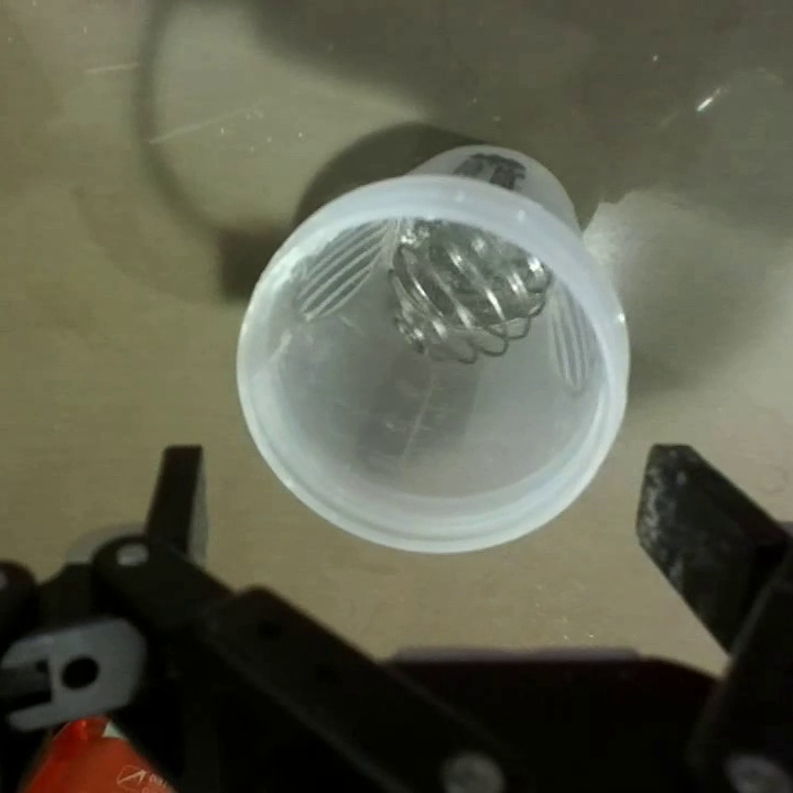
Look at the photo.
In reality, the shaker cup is 9 centimeters wide.
